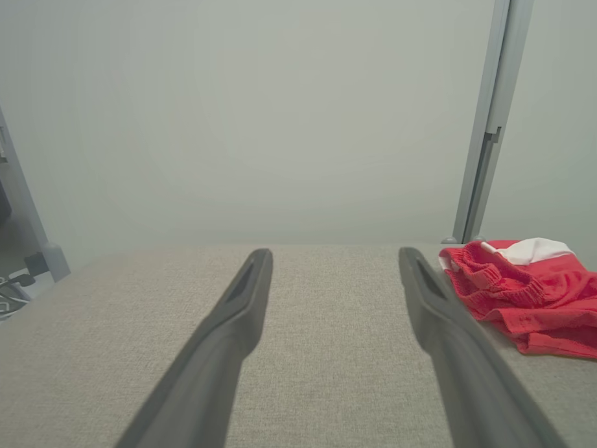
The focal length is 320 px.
which farther point (433, 42) vs the garment at pixel (561, 301) = Point (433, 42).
spatial distance point (465, 188) to the garment at pixel (561, 301) = 49.5 cm.
point (596, 254) range from camera = 40.4 cm.
point (465, 188) rearward offset from point (526, 277) = 43.3 cm.
dist point (67, 89) to point (433, 42) = 69.0 cm.
point (210, 389) → point (372, 211) length = 67.6 cm.
point (372, 211) depth (from camera) = 71.0 cm.
